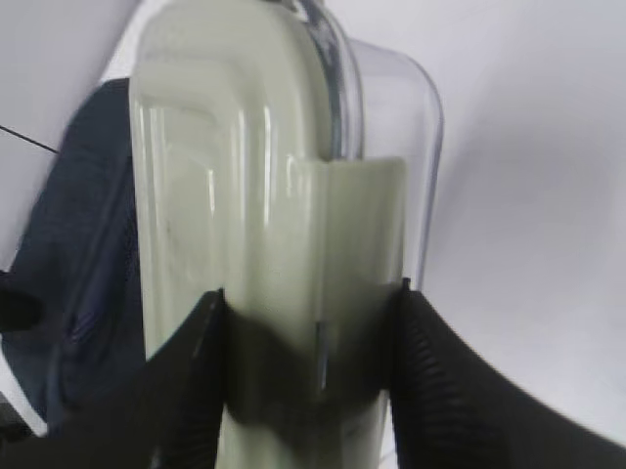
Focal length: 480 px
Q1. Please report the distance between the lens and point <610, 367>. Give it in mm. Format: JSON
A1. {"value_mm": 261}

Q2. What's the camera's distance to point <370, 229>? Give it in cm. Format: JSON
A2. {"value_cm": 10.0}

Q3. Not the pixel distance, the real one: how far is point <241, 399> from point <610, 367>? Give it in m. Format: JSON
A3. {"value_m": 0.235}

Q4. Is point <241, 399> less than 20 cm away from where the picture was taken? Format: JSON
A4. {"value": true}

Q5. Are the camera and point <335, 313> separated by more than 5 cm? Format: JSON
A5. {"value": true}

